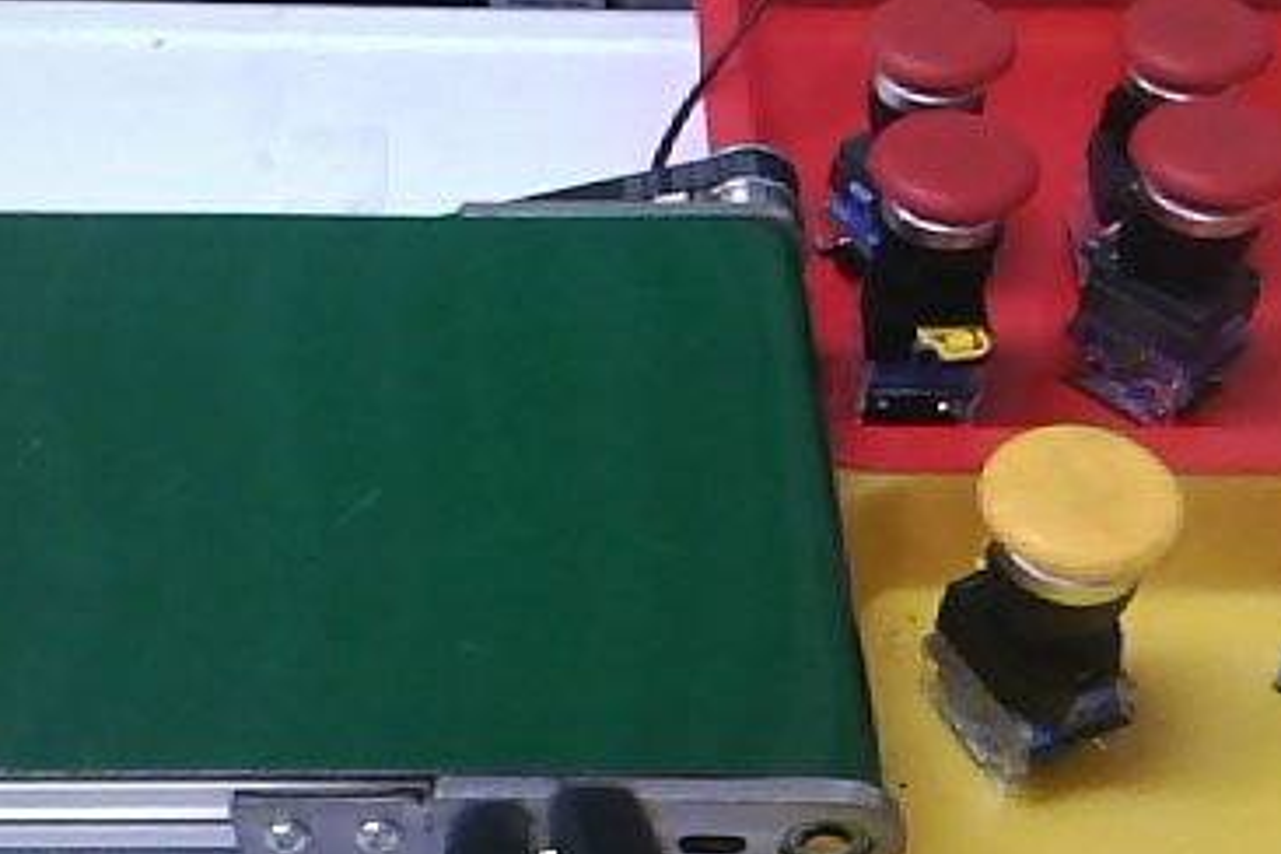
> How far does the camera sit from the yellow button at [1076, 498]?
32.4 centimeters.
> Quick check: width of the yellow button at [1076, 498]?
3.6 centimeters.
